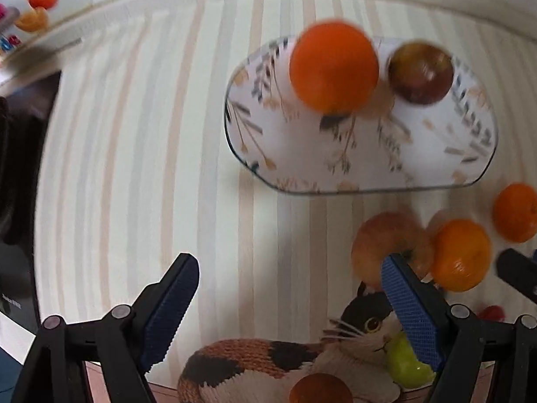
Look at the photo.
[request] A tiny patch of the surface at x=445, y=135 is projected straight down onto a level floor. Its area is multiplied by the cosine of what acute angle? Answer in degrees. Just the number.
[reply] 2
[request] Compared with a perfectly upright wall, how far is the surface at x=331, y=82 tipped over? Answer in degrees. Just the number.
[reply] 47
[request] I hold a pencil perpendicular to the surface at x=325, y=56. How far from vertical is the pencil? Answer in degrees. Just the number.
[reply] 28
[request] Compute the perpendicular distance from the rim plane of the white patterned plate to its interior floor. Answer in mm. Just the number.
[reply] 21
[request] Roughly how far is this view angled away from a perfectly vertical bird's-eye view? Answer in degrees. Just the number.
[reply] 9
